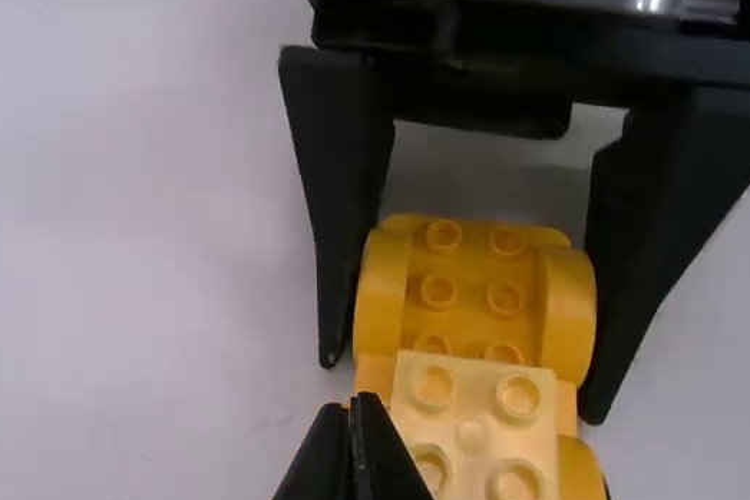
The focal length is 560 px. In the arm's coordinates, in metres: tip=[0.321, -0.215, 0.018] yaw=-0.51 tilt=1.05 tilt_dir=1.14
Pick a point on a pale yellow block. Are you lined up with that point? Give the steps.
Pale yellow block: pixel (479, 443)
Where the gripper would land if it went straight down: (378, 482)
Gap right in the picture ~ 0.022 m
Gap up in the picture ~ 0.000 m
Picture right, in the arm's axes = (cos(yaw), sin(yaw)) = (cos(-0.51), sin(-0.51)) = (0.873, -0.488)
Picture up, in the arm's axes = (-sin(yaw), cos(yaw)) = (0.488, 0.873)
Move = gap right * picture right + gap up * picture up = 0.022 * (0.873, -0.488) + 0.000 * (0.488, 0.873) = (0.019, -0.011) m
Goal = tip + move = (0.321, -0.215) + (0.019, -0.011) = (0.340, -0.226) m
Length of the move = sqrt(0.019**2 + (-0.011)**2) = 0.022 m
Lined up (within 0.02 m)? 0.022 >= 0.02, so no
